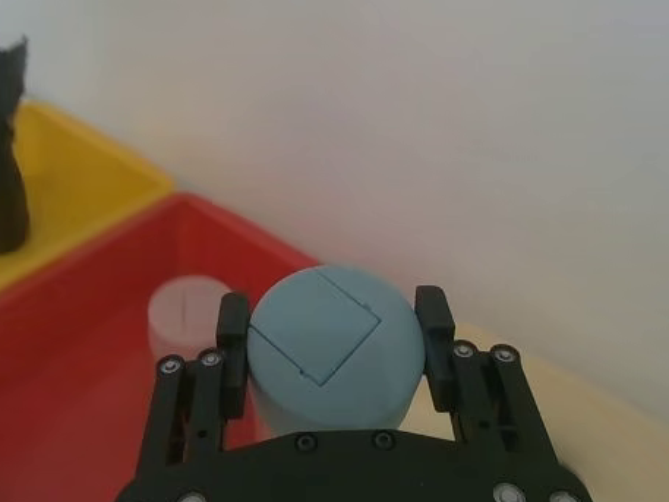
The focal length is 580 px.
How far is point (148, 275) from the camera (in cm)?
41.4
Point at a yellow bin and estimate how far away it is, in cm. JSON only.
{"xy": [87, 174], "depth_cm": 47.0}
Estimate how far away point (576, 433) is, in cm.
33.9
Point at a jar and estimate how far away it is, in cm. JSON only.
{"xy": [188, 321], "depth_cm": 30.7}
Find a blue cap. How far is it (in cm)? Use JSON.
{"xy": [324, 341], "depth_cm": 15.2}
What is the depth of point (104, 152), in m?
0.449
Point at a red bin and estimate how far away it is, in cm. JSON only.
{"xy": [27, 373], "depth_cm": 35.1}
